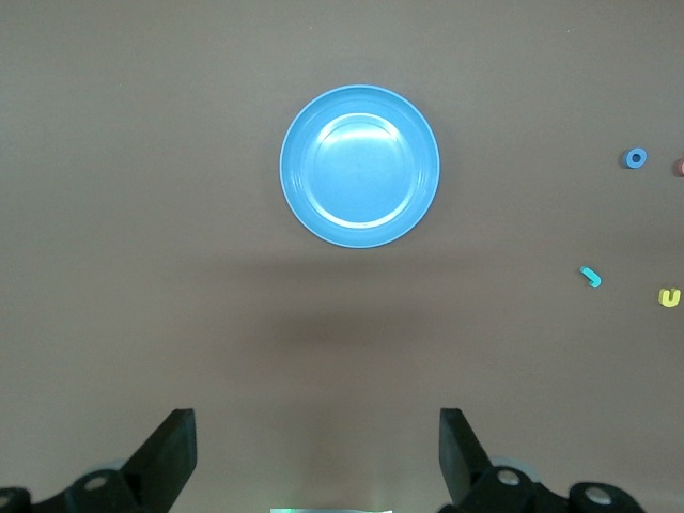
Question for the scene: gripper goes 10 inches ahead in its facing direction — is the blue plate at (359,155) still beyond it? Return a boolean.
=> true
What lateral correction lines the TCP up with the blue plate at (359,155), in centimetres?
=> My estimate is 2.8 centimetres to the right.
